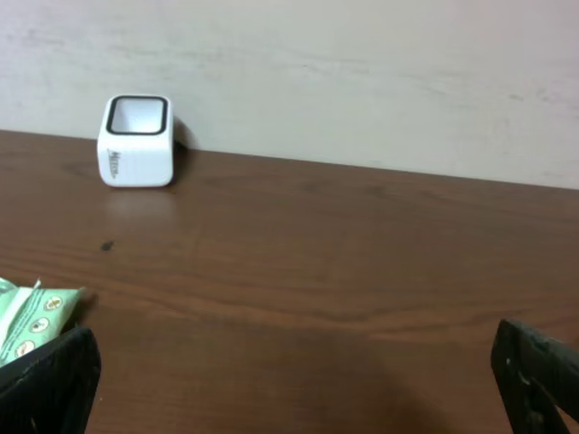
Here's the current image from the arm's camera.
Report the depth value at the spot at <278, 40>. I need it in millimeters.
The camera is 515mm from the spot at <278, 40>.
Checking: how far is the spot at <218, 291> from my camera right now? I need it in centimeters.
Looks like 35.2cm.
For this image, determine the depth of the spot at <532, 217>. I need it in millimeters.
Roughly 529mm from the viewpoint.
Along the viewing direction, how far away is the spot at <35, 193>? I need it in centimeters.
It's roughly 46.2cm from the lens.
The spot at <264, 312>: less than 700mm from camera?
yes
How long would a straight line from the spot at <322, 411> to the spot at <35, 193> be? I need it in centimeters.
Looks like 41.3cm.
